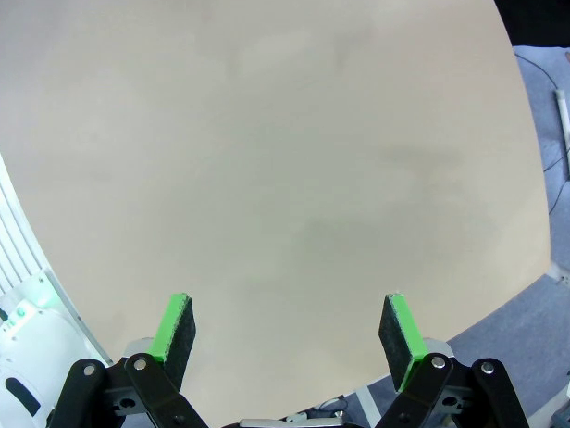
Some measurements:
Using depth, how far is the point at (415, 392) from the point at (48, 326)?
A) 54.1 cm
B) 83.3 cm
=> A
Using depth, how far is the point at (560, 236) from the point at (230, 262)?
A) 353.2 cm
B) 1158.3 cm
C) 195.1 cm
D) 639.7 cm
=> C
Using depth, how far is the point at (344, 383) from the point at (57, 67)?
A) 23.9 cm
B) 48.8 cm
=> B
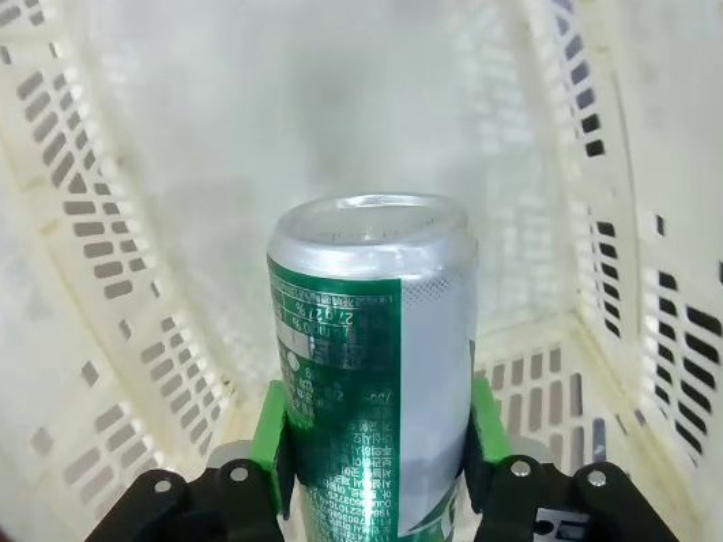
Using depth, how far is the point at (398, 298) from the point at (422, 490)?
A) 5.2 cm
B) 23.4 cm
C) 49.5 cm
D) 11.1 cm
=> A
Using depth, how far is the point at (640, 101) from the point at (283, 240)?
A) 20.4 cm
B) 12.6 cm
=> B
Using depth, how far is the point at (202, 145) from the point at (236, 516)?
A) 21.5 cm
B) 36.8 cm
=> A
